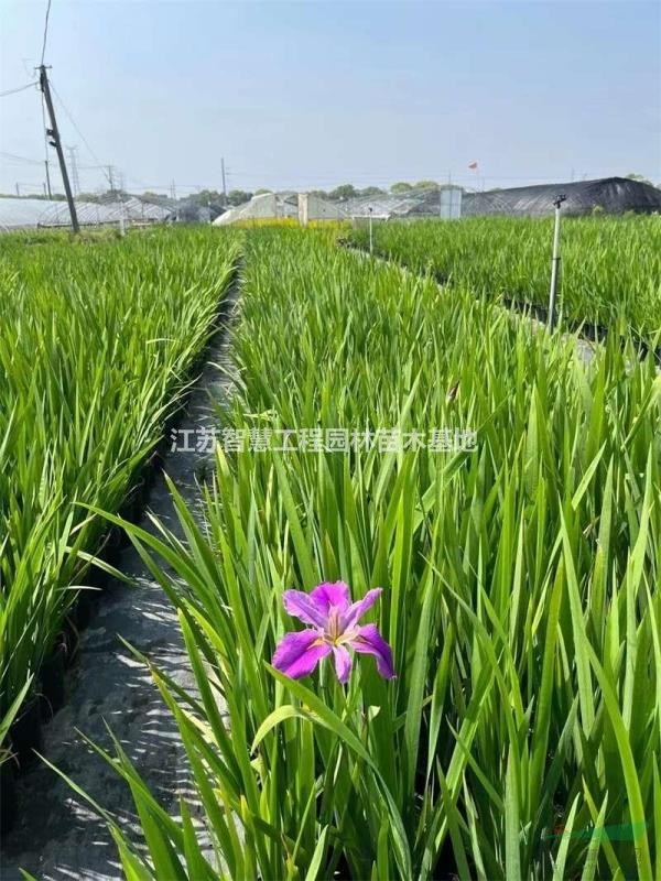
- 9 cm: is the iris petal located at <300, 653> wider than that?
= No.
- Determine the physical width of the purple iris flower located at <331, 632>. Measure in cm. No need to be exact. Number only.
= 10
- Distance of the iris petal located at <300, 653> from the lens? Measure in cm. No need to be exact. Number only.
= 102
- The purple iris flower located at <331, 632> is how far from the camera? Measure in cm. No need to be exact. Number only.
= 104
